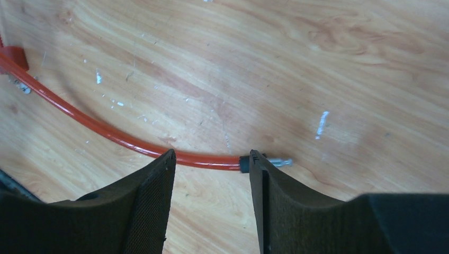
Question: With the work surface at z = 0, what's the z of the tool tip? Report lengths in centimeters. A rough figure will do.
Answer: 8 cm

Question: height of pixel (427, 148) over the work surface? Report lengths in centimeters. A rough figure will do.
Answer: 0 cm

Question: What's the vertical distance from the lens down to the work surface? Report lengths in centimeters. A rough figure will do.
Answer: 22 cm

